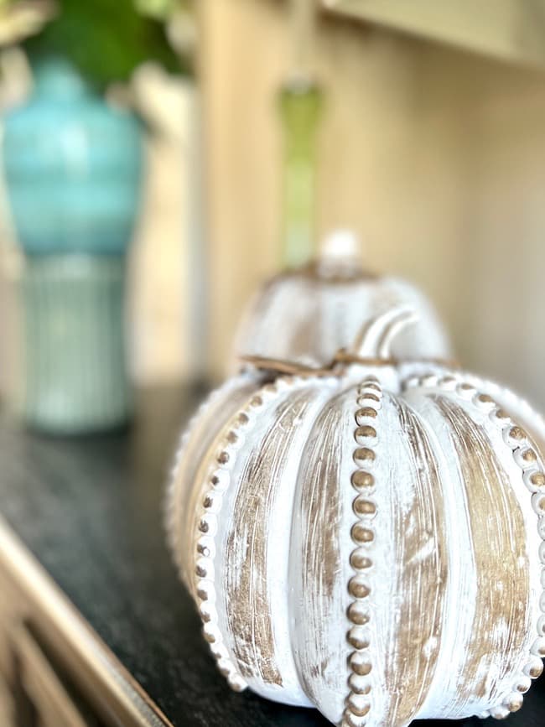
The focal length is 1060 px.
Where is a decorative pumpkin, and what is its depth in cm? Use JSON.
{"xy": [332, 309], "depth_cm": 75.2}
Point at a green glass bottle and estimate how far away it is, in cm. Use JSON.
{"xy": [300, 169], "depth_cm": 98.2}
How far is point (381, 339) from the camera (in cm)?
61.4
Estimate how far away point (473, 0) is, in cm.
66.1
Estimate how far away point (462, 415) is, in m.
0.558
